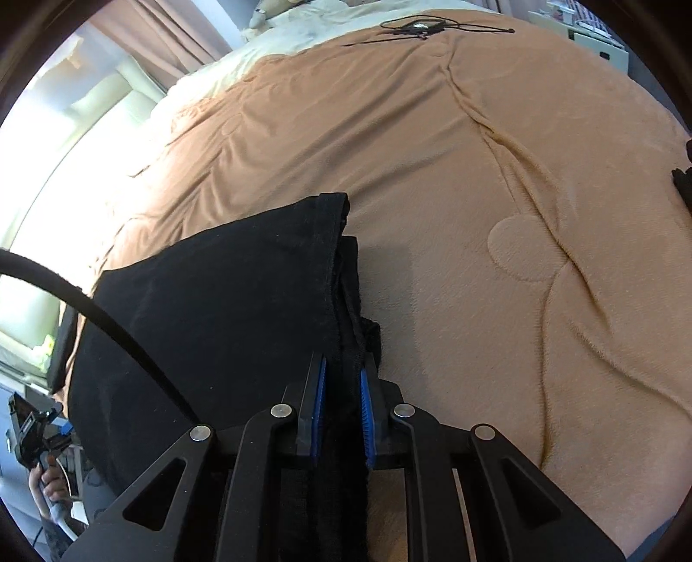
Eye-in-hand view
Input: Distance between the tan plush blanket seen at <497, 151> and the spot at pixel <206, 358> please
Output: 28.8 cm
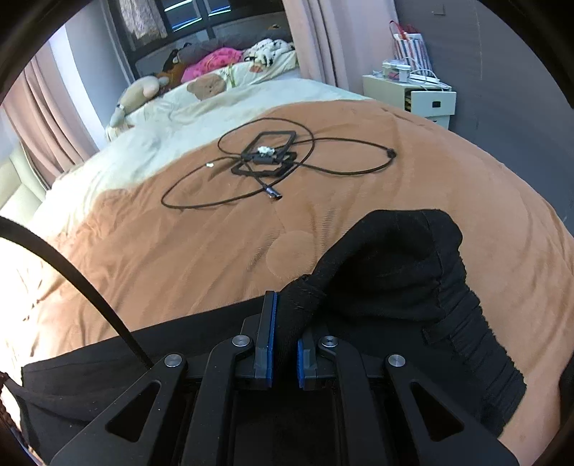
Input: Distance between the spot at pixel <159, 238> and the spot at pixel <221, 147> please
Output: 27.3 cm
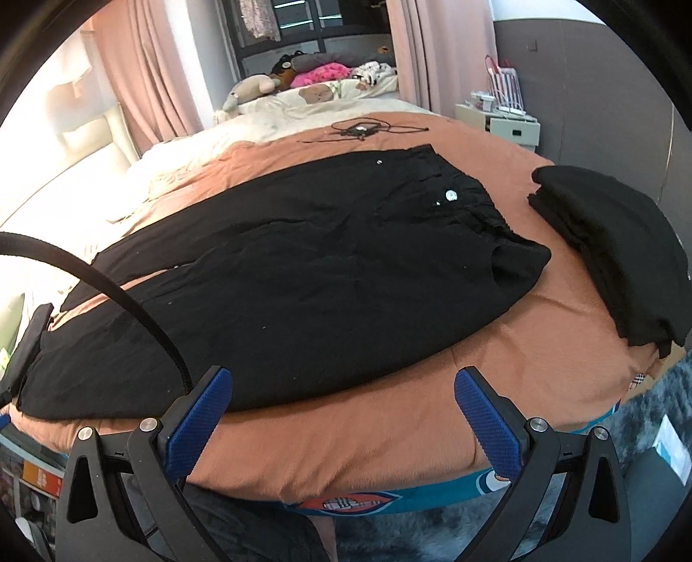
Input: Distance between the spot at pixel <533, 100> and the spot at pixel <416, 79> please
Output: 74.7 cm
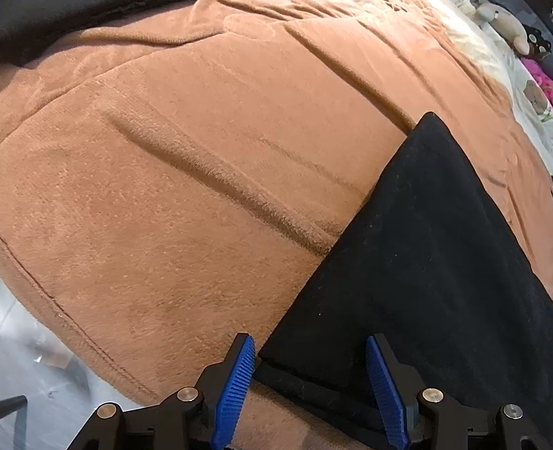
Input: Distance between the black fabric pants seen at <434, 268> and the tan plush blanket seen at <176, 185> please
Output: 15.9 cm
